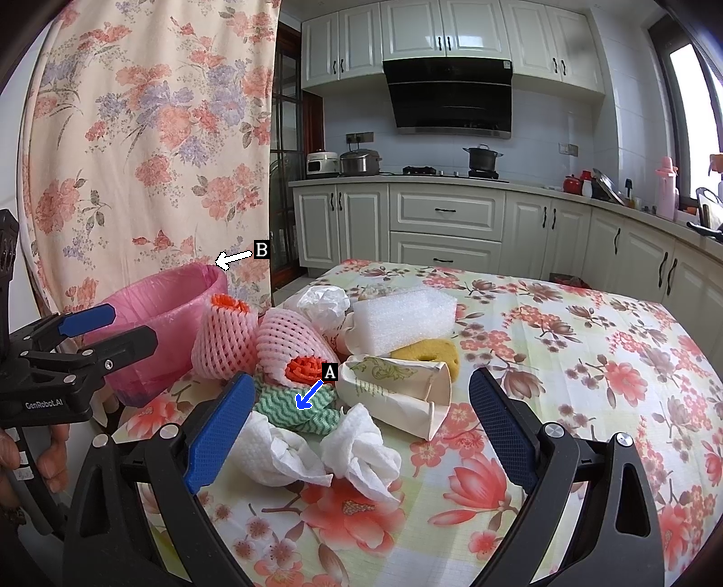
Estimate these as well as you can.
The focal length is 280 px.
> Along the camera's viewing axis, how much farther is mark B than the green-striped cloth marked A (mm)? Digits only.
424
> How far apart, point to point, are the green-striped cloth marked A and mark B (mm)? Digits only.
558
